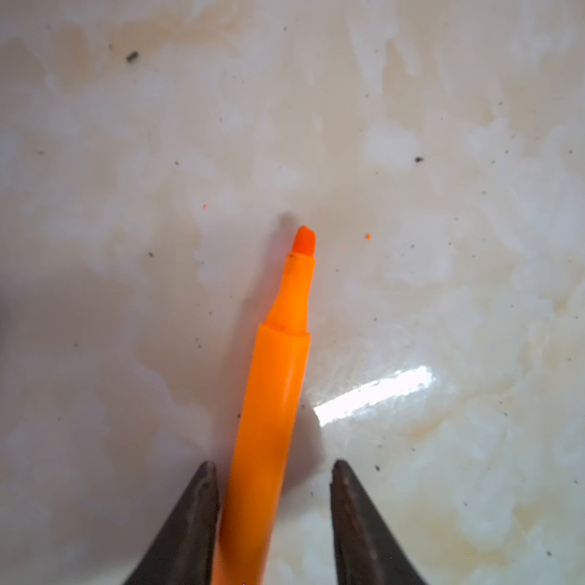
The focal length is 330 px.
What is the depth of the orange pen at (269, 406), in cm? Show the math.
Actual size ~ 1.4 cm
Edges: (244, 402), (296, 412)
Size in the image = sqrt((296 - 244)**2 + (412 - 402)**2) = 53 px
Depth = focal length * actual size / size in the image = 330 * 1.4 / 53 = 8.7 cm
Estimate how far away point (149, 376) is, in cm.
9.1
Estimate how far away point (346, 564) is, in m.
0.079
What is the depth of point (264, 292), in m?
0.095
